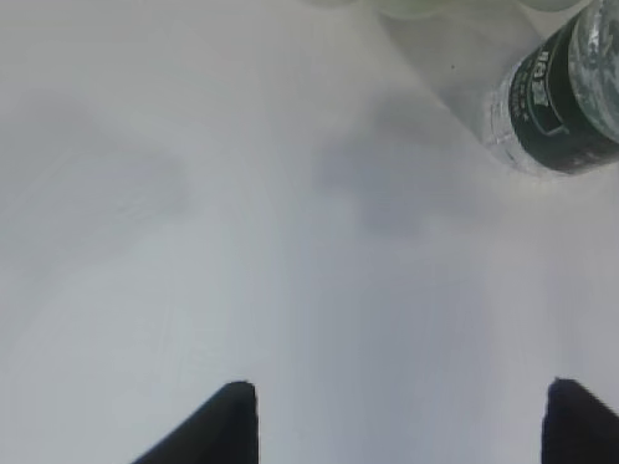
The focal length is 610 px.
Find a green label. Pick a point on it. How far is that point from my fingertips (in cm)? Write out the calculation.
Where the fingertips would meet: pixel (401, 424), depth ≈ 12.0 cm
Green label: pixel (552, 127), depth ≈ 24.3 cm
Ahead = object depth - fingertip depth = 24.3 - 12.0 = 12.3 cm
Right of the fingertips ≈ 6.2 cm
Down from the fingertips ≈ -8.5 cm
Distance = √(ahead² + right² + down²) = √(12.3² + 6.2² + (-8.5)²) = 16.2 cm
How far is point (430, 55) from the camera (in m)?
0.291
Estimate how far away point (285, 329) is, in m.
0.272
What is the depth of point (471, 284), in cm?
29.3
